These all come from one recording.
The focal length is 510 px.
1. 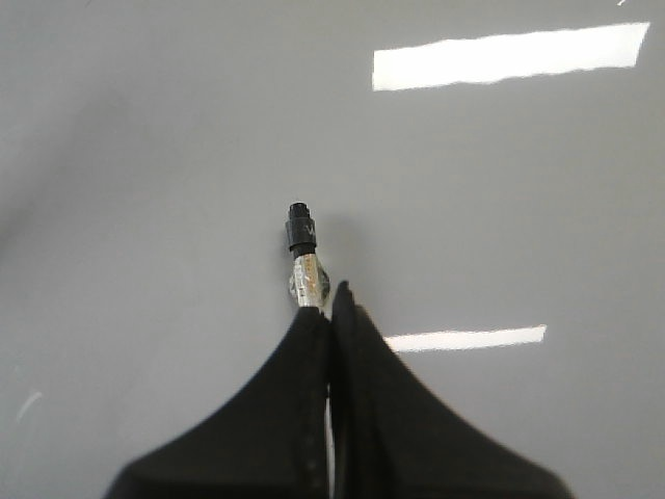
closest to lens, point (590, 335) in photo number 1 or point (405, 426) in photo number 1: point (405, 426) in photo number 1
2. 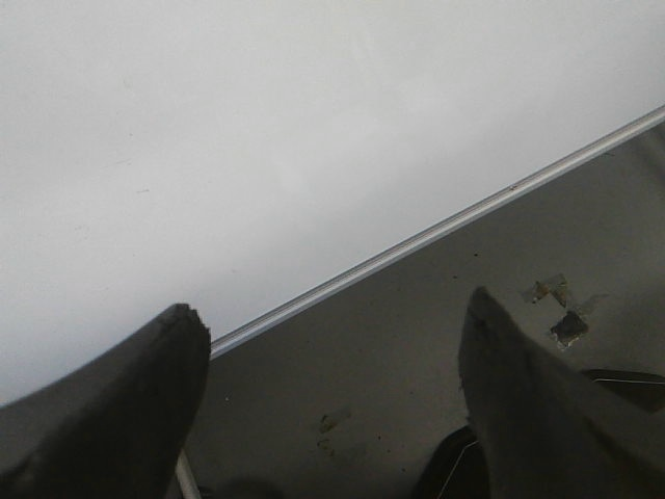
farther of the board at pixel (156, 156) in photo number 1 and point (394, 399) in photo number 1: board at pixel (156, 156) in photo number 1
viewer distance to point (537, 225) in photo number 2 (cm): 113
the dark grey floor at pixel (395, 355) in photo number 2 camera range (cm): 108
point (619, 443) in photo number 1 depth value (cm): 34
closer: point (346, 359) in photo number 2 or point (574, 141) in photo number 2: point (574, 141) in photo number 2
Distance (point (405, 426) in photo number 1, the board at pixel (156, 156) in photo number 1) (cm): 38
